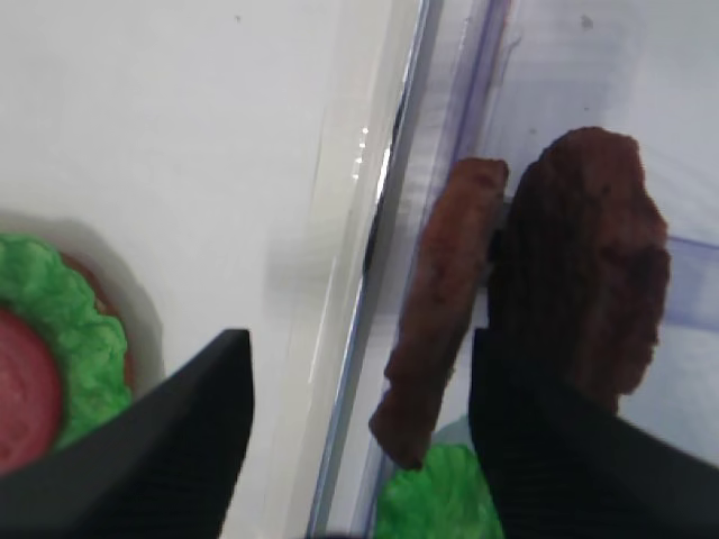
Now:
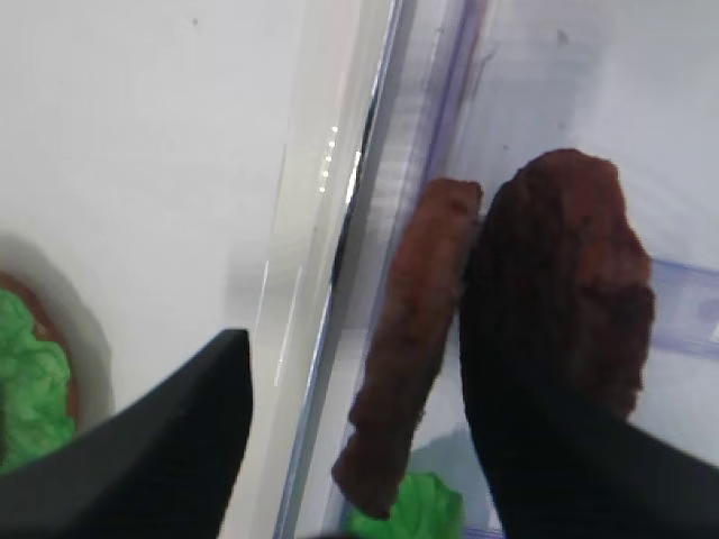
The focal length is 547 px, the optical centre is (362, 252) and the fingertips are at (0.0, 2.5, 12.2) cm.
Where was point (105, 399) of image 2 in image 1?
[156, 371]
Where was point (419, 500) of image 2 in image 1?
[450, 470]
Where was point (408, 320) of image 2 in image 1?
[437, 283]
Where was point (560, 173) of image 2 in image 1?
[582, 148]
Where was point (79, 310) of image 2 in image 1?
[133, 290]
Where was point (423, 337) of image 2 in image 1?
[452, 298]
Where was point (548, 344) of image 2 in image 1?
[571, 307]
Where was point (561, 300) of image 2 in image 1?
[582, 264]
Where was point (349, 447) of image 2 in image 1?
[386, 401]
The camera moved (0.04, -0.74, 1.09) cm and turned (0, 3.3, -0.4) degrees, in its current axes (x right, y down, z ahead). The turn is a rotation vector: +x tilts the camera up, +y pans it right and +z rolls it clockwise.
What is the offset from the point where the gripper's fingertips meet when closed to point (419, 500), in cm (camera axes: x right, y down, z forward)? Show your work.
In image 1: (450, 470)
Lens distortion: small
With the camera's turn undone = (450, 470) rotated by (0, -3.3, 0.4) degrees = (416, 469)
Shift in y = 469 − 500 = -31 px
Pixels from centre = 469 − 252 = 217 px
Depth = (focal length × move down − pixels from centre × move ahead) / shift = (547 × (-0.74) − 217 × 1.09) / (-31) = (-404.78 − 236.53) / (-31) = -641.31 / (-31) = 20.7 cm
Right of the camera = (x − centre x) × depth / focal length = (419 − 362) × 20.7 / 547 = 2.2 cm
Down from the camera = (y − centre y) × depth / focal length = (500 − 252) × 20.7 / 547 = 9.4 cm
From the fingertips = (right, down, depth) − fingertips = (2.2, 9.4, 20.7) − (0.0, 2.5, 12.2) = (2.2, 6.9, 8.5) cm
Between the fingers? no
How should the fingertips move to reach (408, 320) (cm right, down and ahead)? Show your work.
In image 1: (437, 283)
Lens distortion: small
With the camera's turn undone = (437, 283) rotated by (0, -3.3, 0.4) degrees = (405, 283)
Shift in y = 283 − 320 = -37 px
Pixels from centre = 283 − 252 = 31 px
Depth = (focal length × move down − pixels from centre × move ahead) / shift = (547 × (-0.74) − 31 × 1.09) / (-37) = (-404.78 − 33.79) / (-37) = -438.57 / (-37) = 11.9 cm
Right of the camera = (x − centre x) × depth / focal length = (408 − 362) × 11.9 / 547 = 1.0 cm
Down from the camera = (y − centre y) × depth / focal length = (320 − 252) × 11.9 / 547 = 1.5 cm
From the fingertips = (right, down, depth) − fingertips = (1.0, 1.5, 11.9) − (0.0, 2.5, 12.2) = (1.0, -1.0, -0.3) cm
Between the fingers? maybe
